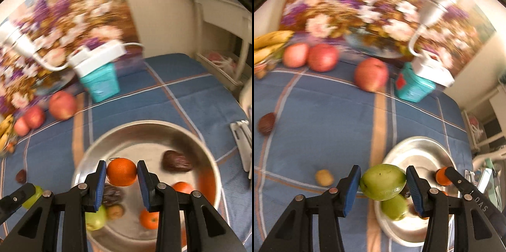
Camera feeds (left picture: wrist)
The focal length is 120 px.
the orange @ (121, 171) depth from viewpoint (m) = 0.110
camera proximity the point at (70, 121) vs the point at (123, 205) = point at (123, 205)
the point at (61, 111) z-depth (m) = 0.253
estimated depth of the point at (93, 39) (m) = 0.237
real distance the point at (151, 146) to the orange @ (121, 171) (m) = 0.104
